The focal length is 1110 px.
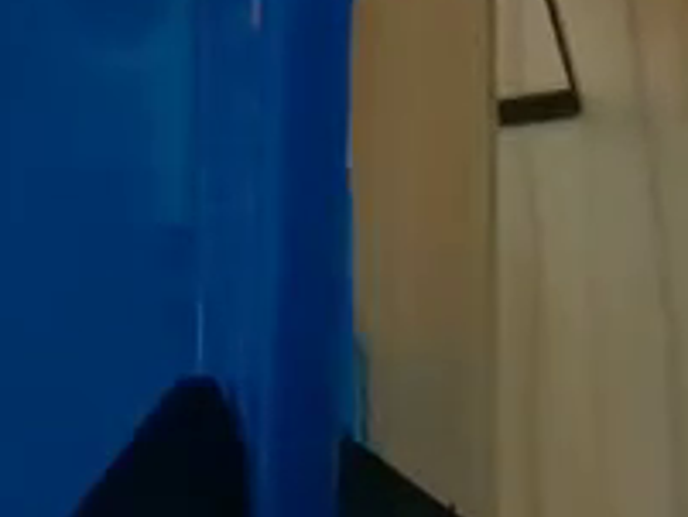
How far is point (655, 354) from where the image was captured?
346 millimetres

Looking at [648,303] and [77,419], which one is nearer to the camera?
[77,419]

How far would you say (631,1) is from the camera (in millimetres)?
403

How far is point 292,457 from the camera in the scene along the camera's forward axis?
0.068m

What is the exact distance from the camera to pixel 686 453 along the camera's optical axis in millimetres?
331

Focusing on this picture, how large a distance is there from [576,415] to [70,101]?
0.713ft

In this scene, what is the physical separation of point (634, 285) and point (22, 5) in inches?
9.35

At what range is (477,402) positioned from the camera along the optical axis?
21.0cm

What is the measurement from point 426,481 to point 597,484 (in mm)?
143

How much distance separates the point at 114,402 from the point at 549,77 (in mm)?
262

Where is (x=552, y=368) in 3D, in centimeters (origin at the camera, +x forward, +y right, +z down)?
(35.3, 6.1, 3.3)

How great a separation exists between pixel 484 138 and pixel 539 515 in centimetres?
14.4

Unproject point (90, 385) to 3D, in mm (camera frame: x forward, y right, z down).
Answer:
(176, -41, 21)

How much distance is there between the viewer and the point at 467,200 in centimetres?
22.8

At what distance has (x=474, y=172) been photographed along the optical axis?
9.06 inches

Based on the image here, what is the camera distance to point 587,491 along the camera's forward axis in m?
0.334

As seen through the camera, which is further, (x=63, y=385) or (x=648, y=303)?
(x=648, y=303)

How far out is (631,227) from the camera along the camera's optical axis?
366mm

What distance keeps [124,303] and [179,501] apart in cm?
10.1

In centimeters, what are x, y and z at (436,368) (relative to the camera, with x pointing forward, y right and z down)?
(21.4, 1.6, 2.0)
